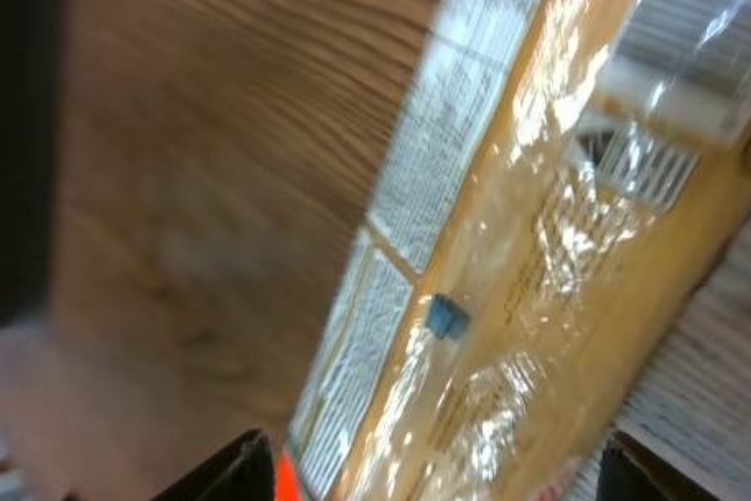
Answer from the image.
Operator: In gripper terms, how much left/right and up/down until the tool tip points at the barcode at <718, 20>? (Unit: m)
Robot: right 0.047 and up 0.071
